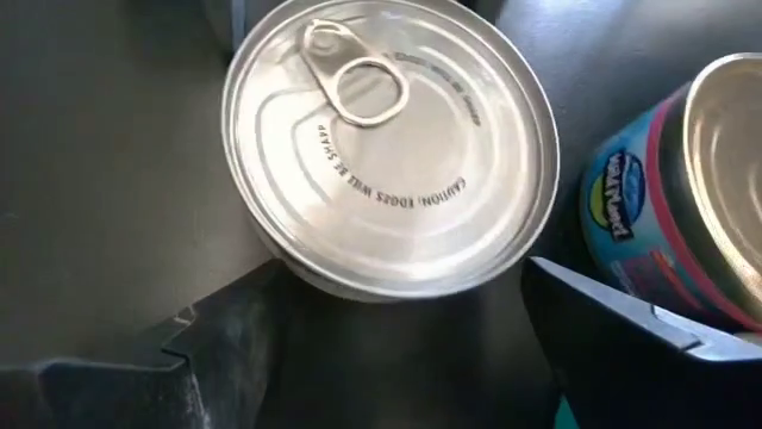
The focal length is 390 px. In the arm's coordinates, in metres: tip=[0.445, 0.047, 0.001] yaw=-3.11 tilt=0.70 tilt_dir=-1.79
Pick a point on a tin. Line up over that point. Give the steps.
Tin: pixel (389, 137)
Where the gripper would land: (417, 281)
Gap right in the picture: about -0.013 m
Gap up in the picture: about 0.031 m
Picture right, in the arm's axes = (cos(yaw), sin(yaw)) = (cos(-3.11), sin(-3.11)) = (-1.000, -0.032)
Picture up, in the arm's axes = (-sin(yaw), cos(yaw)) = (0.032, -1.000)
Move = gap right * picture right + gap up * picture up = -0.013 * (-1.000, -0.032) + 0.031 * (0.032, -1.000) = (0.014, -0.031) m
New position = tip + move = (0.445, 0.047) + (0.014, -0.031) = (0.459, 0.016) m
Length of the move = sqrt(0.014^2 + (-0.031)^2) = 0.034 m
Lined up before the move (within 0.02 m)? 0.034 >= 0.02, so no
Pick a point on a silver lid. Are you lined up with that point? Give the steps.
Silver lid: pixel (723, 107)
Where the gripper would land: (417, 281)
Gap right in the picture: about 0.081 m
Gap up in the picture: about 0.045 m
Picture right, in the arm's axes = (cos(yaw), sin(yaw)) = (cos(-3.11), sin(-3.11)) = (-1.000, -0.032)
Picture up, in the arm's axes = (-sin(yaw), cos(yaw)) = (0.032, -1.000)
Move = gap right * picture right + gap up * picture up = 0.081 * (-1.000, -0.032) + 0.045 * (0.032, -1.000) = (-0.080, -0.048) m
New position = tip + move = (0.445, 0.047) + (-0.080, -0.048) = (0.365, -0.001) m
Length of the move = sqrt((-0.080)^2 + (-0.048)^2) = 0.093 m
Lined up (within 0.02 m)? 0.093 >= 0.02, so no
